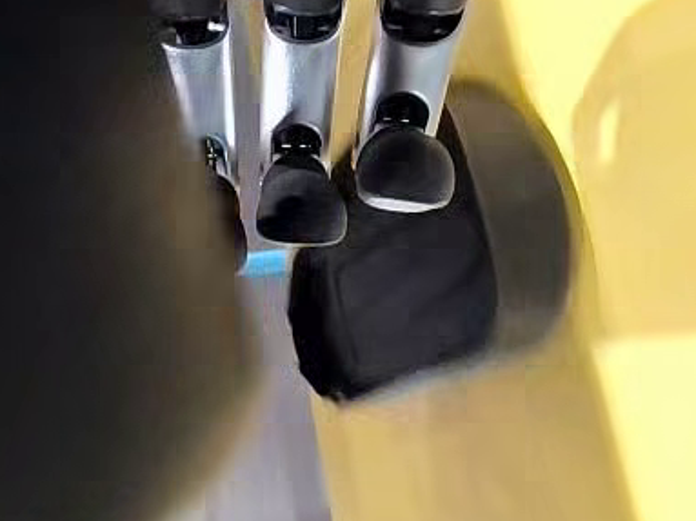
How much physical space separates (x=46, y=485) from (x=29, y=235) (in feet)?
0.07

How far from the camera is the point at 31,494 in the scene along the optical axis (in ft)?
0.15

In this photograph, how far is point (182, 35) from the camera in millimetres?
109

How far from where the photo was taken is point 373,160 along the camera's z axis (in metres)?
0.13

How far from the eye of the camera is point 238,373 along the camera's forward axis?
6.7 cm

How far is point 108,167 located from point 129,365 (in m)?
0.02

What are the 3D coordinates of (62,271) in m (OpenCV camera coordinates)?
(-0.026, 0.001, 0.048)

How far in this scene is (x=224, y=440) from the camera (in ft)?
0.21

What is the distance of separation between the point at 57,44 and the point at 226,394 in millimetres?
40

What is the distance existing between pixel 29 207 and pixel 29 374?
0.01 m

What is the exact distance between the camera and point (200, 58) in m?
0.12

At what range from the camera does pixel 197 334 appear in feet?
0.20

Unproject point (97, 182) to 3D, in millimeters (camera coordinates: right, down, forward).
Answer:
(-24, -7, 51)

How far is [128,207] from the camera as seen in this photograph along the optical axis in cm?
5.4

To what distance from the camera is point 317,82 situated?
0.14m

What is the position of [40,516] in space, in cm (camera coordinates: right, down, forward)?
(-2.6, 2.2, 4.6)

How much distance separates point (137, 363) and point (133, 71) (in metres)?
0.03
